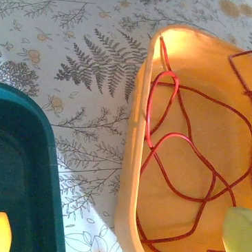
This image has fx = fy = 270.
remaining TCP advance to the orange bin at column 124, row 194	10 cm
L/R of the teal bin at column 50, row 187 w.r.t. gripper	left
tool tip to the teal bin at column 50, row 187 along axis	7 cm
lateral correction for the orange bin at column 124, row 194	1 cm to the right
